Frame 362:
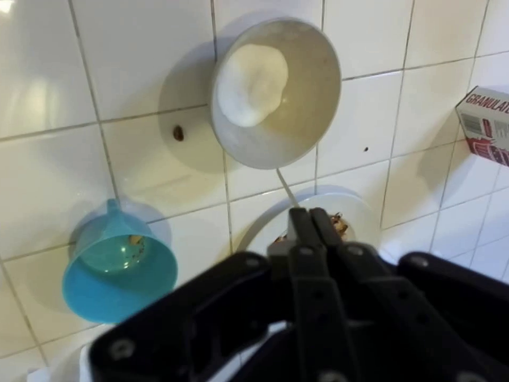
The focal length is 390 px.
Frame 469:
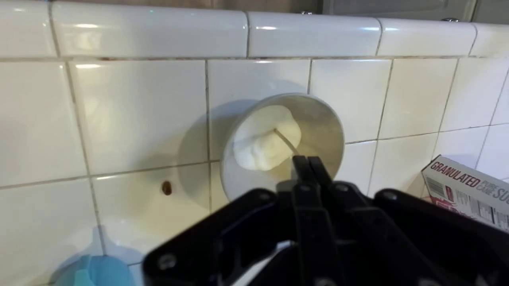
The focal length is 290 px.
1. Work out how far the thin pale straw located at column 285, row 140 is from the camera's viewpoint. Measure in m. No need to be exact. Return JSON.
{"value_m": 0.33}
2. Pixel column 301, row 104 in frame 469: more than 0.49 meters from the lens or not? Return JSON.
{"value": false}
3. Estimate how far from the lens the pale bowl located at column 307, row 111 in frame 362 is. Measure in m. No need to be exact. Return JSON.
{"value_m": 0.37}
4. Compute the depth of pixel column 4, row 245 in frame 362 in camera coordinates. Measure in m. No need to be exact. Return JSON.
{"value_m": 0.34}
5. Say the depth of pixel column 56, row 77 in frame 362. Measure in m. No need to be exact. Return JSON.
{"value_m": 0.30}
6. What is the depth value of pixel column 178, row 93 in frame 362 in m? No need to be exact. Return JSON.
{"value_m": 0.35}
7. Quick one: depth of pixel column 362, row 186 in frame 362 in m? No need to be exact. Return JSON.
{"value_m": 0.50}
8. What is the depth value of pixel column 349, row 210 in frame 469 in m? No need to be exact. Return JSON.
{"value_m": 0.11}
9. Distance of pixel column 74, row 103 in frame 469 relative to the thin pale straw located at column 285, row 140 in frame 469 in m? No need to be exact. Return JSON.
{"value_m": 0.20}
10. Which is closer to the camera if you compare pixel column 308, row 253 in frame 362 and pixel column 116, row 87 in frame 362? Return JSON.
{"value": "pixel column 308, row 253 in frame 362"}
